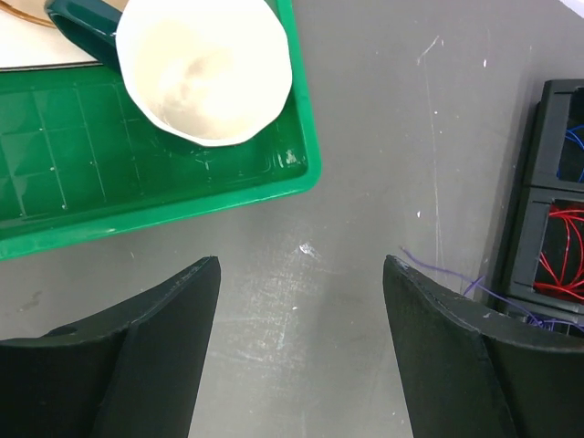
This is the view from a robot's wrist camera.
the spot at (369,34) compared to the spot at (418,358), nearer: spot at (418,358)
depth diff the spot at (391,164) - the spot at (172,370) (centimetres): 25.3
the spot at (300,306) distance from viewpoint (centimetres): 32.4
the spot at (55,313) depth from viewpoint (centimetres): 25.2
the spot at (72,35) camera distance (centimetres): 19.1
